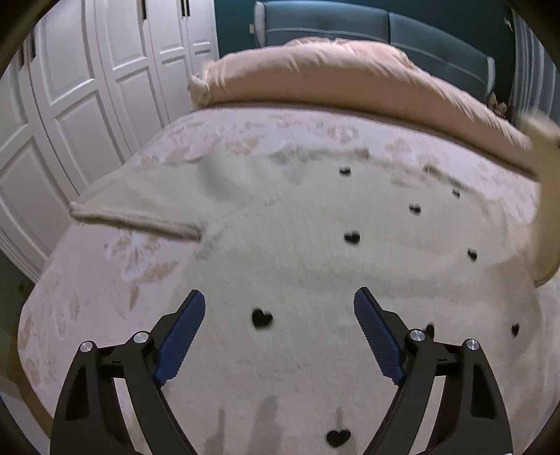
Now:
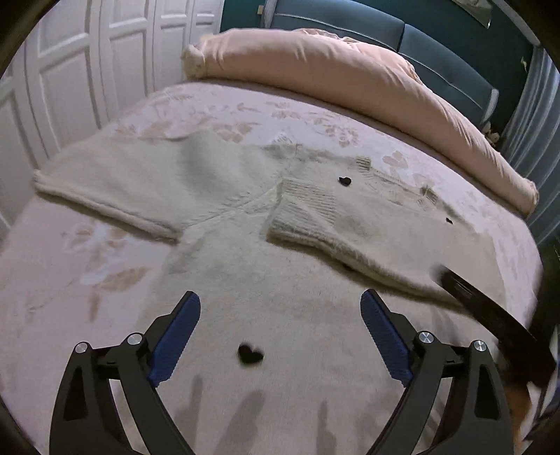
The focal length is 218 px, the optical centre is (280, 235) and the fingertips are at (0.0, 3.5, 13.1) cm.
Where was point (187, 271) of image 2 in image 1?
[210, 259]
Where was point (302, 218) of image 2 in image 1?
[306, 208]
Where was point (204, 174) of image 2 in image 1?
[220, 184]
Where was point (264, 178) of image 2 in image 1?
[271, 180]
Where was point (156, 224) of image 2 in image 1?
[184, 227]
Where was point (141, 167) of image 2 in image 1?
[167, 186]
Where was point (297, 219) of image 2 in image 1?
[301, 208]
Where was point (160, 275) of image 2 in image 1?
[188, 265]
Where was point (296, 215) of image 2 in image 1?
[300, 205]
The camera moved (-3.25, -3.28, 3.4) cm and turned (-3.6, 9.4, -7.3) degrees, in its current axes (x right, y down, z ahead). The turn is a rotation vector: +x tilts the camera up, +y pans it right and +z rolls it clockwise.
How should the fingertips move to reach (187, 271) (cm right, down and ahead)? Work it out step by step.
In image 1: (210, 259)
Lens distortion: small
With the camera's turn undone = (210, 259) rotated by (3.6, -9.4, 7.3) degrees = (167, 234)
Shift in y = 234 − 271 = -37 px
Pixels from centre = 234 − 235 = -1 px
Depth = (focal length × move down − pixels from centre × move ahead) ÷ shift = (218 × (-3.28) − (-1) × 3.4) ÷ (-37) = (-715.04 − (-3.4)) ÷ (-37) = -711.64 ÷ (-37) = 19.2 cm
Right of the camera ≈ -8.9 cm
Down from the camera ≈ 3.4 cm
From the fingertips = (right, down, depth) − fingertips = (-8.9, 3.4, 19.2) − (0.0, 3.5, 13.1) = (-8.9, -0.1, 6.1) cm
Between the fingers? no
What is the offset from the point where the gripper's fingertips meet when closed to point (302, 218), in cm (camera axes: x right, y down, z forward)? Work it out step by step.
In image 1: (306, 208)
Lens distortion: small
With the camera's turn undone = (306, 208) rotated by (3.6, -9.4, 7.3) degrees = (274, 195)
Shift in x = 274 − 302 = -28 px
Pixels from centre = 274 − 280 = -6 px
Depth = (focal length × move right − pixels from centre × move ahead) ÷ shift = (218 × (-3.25) − (-6) × 3.4) ÷ (-28) = (-708.5 − (-20.4)) ÷ (-28) = -688.1 ÷ (-28) = 24.6 cm
Right of the camera = (x − centre x) × depth ÷ focal length = (302 − 280) × 24.6 ÷ 218 = 2.5 cm
Down from the camera = (y − centre y) × depth ÷ focal length = (218 − 235) × 24.6 ÷ 218 = -1.9 cm
From the fingertips = (right, down, depth) − fingertips = (2.5, -1.9, 24.6) − (0.0, 3.5, 13.1) = (2.5, -5.4, 11.5) cm
Between the fingers? no
